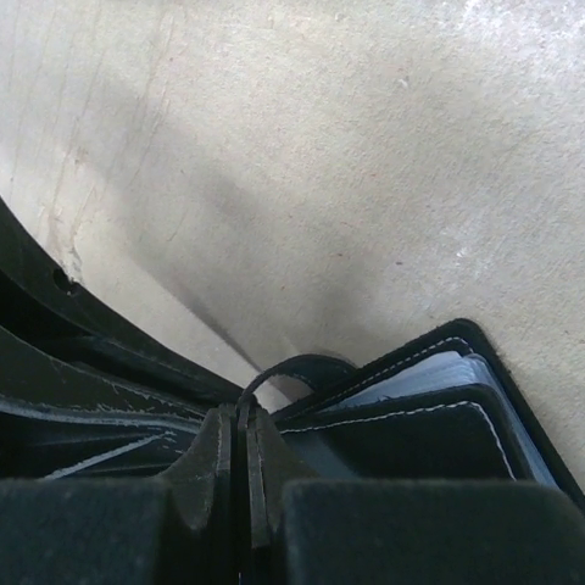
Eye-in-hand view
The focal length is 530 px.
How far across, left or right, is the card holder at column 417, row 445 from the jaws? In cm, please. Approximately 4.2 centimetres right.
